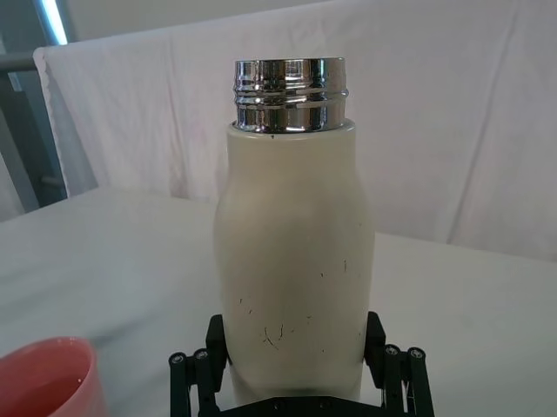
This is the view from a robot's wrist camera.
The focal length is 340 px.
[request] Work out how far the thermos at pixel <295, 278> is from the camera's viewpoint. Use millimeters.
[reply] 118mm
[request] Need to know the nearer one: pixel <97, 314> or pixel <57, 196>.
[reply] pixel <97, 314>
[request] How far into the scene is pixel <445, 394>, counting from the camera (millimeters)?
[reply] 248mm
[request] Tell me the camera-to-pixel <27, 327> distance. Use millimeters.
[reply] 357mm
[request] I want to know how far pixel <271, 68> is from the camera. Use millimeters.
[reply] 105mm
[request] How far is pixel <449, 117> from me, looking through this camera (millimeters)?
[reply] 438mm
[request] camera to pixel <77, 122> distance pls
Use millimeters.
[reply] 856mm
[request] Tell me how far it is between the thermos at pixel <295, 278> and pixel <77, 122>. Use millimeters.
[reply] 939mm
